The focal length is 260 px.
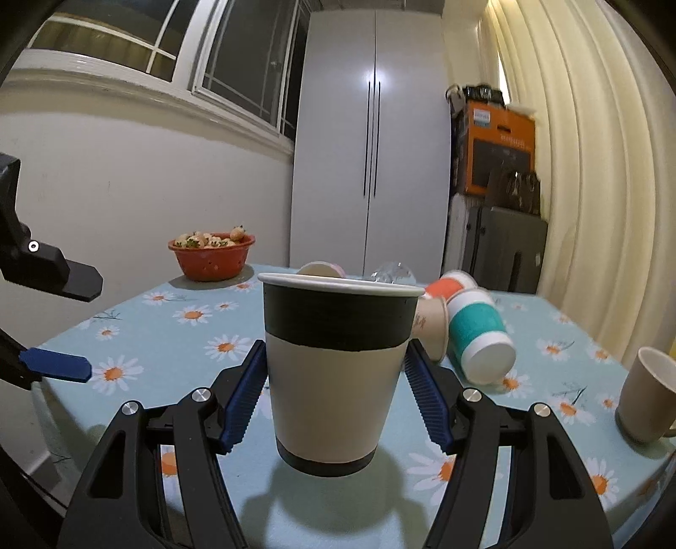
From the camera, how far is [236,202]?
1.083 meters

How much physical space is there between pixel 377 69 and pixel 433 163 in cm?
76.7

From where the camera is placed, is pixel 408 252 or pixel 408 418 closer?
pixel 408 418

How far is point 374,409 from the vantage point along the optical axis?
9.6 centimetres

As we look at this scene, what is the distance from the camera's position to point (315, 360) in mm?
86

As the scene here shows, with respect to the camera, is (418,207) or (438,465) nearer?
(438,465)

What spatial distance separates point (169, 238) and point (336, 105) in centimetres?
133.9

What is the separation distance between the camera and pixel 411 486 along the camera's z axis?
11.6 cm

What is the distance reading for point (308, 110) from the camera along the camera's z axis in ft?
4.768

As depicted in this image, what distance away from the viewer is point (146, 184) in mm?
571

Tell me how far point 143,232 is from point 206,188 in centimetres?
34.1

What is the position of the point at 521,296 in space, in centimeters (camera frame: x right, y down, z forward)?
(41.8, 3.5, 46.9)

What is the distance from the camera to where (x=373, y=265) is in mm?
1661

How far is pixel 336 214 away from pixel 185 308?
1.377 metres

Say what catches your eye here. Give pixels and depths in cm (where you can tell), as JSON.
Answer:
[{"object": "daisy tablecloth", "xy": [190, 338], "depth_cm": 26.5}, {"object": "beige mug", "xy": [647, 397]}, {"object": "black-and-white paper cup", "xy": [338, 372], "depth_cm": 8.6}]

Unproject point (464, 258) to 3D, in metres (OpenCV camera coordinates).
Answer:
(0.696, -0.121, 1.262)

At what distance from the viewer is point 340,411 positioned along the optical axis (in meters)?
0.089

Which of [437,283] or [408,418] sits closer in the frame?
[408,418]
